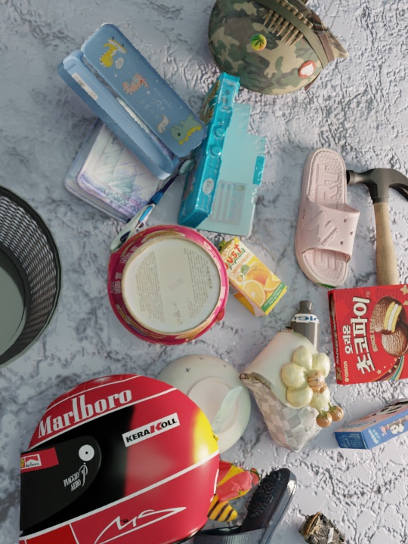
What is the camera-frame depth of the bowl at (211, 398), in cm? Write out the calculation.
Edges: (172, 361), (238, 439)
True span across the view ≈ 14.8 cm
Apparent span = √((238 - 172)² + (439 - 361)²) = 102 px
Focal length ≈ 690 px
Distance = focal length · true span / apparent span = 690 · 14.8 / 102 = 100.1 cm
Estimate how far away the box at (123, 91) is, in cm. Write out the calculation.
Edges: (84, 43), (187, 156)
True span across the view ≈ 21.4 cm
Apparent span = √((187 - 84)² + (156 - 43)²) = 153 px
Distance = focal length · true span / apparent span = 690 · 21.4 / 153 = 96.5 cm
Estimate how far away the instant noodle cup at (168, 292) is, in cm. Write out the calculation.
Edges: (107, 284), (228, 284)
True span across the view ≈ 17.1 cm
Apparent span = 228 - 107 = 121 px
Distance = focal length · true span / apparent span = 690 · 17.1 / 121 = 97.5 cm
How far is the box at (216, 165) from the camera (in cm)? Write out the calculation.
Edges: (237, 76), (205, 230)
True span across the view ≈ 24.2 cm
Apparent span = √((237 - 205)² + (230 - 76)²) = 157 px
Distance = focal length · true span / apparent span = 690 · 24.2 / 157 = 106.4 cm
